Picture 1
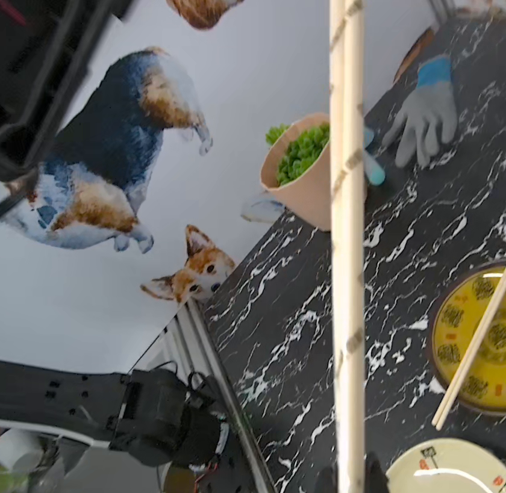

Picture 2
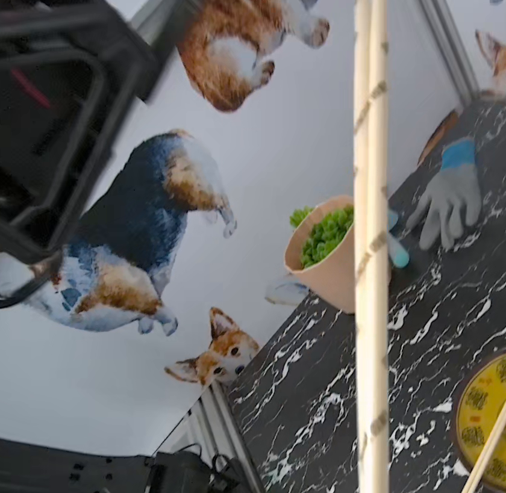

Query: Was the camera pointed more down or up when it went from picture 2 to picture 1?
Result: down
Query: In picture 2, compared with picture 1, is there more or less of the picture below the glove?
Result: less
